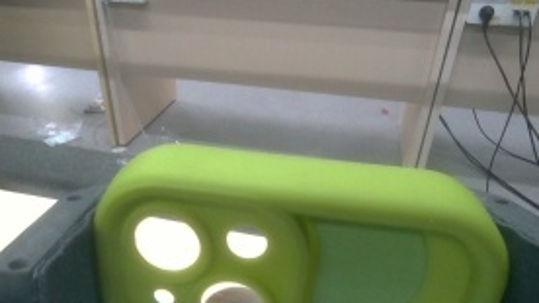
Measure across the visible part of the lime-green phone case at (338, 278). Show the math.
True span ≈ 7.6 cm
Endpoints: (100, 278), (504, 278)
Span in the image = 504 − 100 = 404 px
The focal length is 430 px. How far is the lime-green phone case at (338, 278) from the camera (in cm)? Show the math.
Depth = focal length × true span / span in the image = 430 × 7.6 / 404 = 8.1 cm
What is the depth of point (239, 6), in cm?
139.5
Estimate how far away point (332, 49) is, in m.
1.39
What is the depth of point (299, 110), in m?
2.10
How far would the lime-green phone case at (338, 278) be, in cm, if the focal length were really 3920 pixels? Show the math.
Depth = focal length × true span / span in the image = 3920 × 7.6 / 404 = 73.7 cm
